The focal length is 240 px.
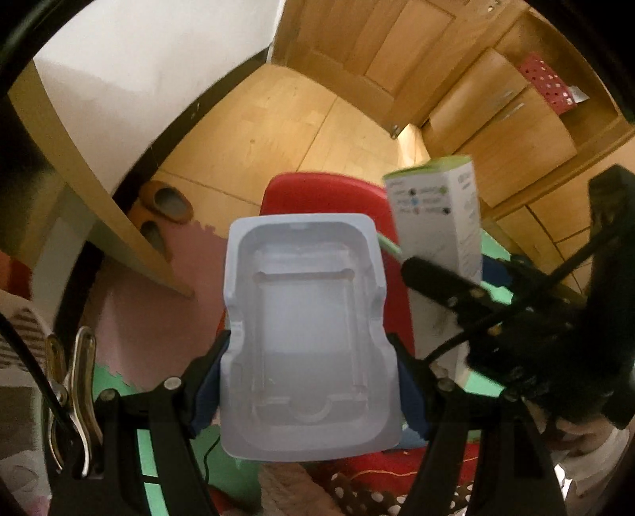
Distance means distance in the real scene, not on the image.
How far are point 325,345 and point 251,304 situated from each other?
0.04 metres

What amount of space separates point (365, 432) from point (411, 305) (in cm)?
8.6

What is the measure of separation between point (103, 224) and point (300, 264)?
23.3 cm

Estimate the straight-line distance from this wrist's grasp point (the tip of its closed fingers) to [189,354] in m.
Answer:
0.62

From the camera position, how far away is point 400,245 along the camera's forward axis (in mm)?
130

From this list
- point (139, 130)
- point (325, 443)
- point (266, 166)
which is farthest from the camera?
point (266, 166)

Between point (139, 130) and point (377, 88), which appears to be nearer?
point (139, 130)

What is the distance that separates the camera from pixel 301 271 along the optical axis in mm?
124

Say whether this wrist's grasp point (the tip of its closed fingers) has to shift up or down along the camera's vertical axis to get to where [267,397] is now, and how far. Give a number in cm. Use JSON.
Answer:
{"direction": "down", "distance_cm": 2.0}

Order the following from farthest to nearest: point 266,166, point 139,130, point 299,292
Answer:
1. point 266,166
2. point 139,130
3. point 299,292

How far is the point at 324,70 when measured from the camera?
38.17 inches

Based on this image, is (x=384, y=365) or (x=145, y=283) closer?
(x=384, y=365)

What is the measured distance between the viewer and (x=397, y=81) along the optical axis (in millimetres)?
814

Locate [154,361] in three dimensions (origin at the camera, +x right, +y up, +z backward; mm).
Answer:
(-442, -260, -570)

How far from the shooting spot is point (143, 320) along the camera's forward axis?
1.938 ft

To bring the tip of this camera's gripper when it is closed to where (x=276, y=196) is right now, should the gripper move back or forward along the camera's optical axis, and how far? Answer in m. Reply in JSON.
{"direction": "forward", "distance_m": 0.151}

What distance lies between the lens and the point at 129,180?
23.16 inches

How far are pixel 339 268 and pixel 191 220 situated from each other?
0.72 meters

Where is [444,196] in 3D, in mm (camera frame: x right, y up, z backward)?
(62, 34, -93)

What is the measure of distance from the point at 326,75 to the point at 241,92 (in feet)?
1.54

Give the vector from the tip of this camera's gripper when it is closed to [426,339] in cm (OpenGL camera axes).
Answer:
(7.8, -1.0, -1.0)

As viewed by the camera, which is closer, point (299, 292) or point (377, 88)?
point (299, 292)

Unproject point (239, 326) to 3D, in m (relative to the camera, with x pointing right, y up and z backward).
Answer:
(-0.030, -0.024, -0.101)

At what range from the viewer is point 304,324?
11.3 cm

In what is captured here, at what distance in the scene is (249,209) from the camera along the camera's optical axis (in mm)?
768

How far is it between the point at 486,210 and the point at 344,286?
135.5 centimetres

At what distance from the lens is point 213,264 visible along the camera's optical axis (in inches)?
27.26
